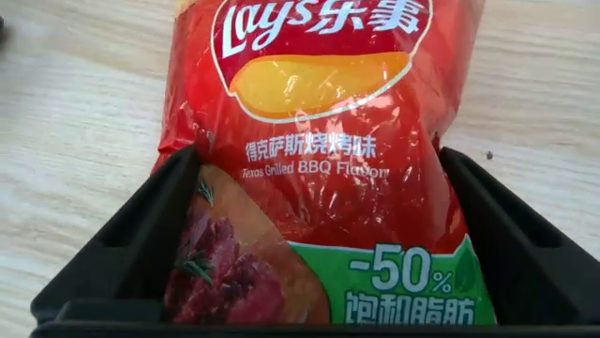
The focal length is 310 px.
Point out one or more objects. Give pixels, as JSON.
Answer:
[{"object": "crisp bag", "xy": [319, 76]}]

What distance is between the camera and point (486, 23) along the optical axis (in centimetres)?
15.4

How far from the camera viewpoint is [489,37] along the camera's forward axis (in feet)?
0.503

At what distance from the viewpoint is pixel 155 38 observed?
0.163m

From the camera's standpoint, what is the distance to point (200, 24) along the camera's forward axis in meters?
0.113

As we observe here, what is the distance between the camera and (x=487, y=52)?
0.496ft
